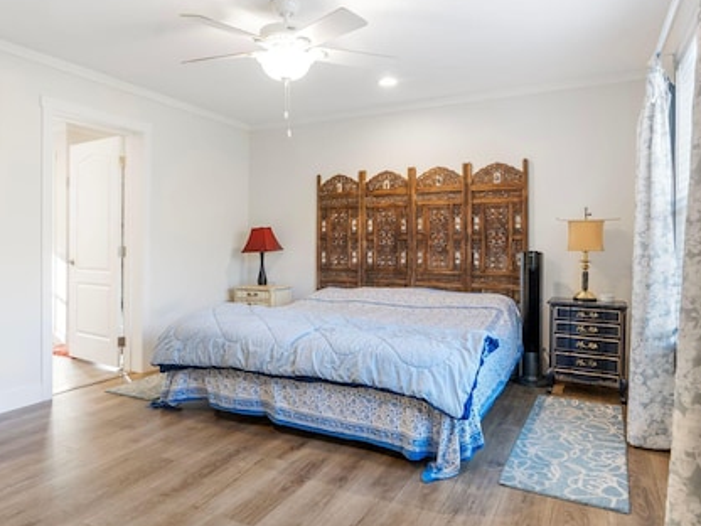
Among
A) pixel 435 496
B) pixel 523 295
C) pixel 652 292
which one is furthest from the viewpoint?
pixel 523 295

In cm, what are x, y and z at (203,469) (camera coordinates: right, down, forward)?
(-78, 107, 272)

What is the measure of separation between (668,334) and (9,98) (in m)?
4.52

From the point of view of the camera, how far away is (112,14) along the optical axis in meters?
2.92

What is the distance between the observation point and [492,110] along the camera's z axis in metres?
4.78

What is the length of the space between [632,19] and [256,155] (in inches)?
156

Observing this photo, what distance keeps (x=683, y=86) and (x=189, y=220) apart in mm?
4217

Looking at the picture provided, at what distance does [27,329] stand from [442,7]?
140 inches

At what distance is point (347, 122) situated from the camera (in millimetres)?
5428

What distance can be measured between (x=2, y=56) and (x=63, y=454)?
2.66m

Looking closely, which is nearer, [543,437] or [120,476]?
[120,476]

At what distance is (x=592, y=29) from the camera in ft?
11.0

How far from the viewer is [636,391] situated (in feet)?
10.4

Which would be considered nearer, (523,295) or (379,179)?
(523,295)

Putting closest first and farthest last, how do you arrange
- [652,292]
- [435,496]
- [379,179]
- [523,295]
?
1. [435,496]
2. [652,292]
3. [523,295]
4. [379,179]

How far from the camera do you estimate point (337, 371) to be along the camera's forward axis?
2941mm

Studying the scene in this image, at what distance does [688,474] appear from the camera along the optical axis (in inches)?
51.2

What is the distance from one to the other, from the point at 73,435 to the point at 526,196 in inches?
157

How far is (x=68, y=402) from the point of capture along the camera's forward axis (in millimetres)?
3789

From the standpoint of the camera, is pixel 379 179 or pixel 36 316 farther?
pixel 379 179

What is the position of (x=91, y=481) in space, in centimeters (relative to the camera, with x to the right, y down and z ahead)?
(-130, 108, 257)

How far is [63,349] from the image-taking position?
217 inches

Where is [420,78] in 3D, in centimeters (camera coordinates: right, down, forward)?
(59, -157, 429)
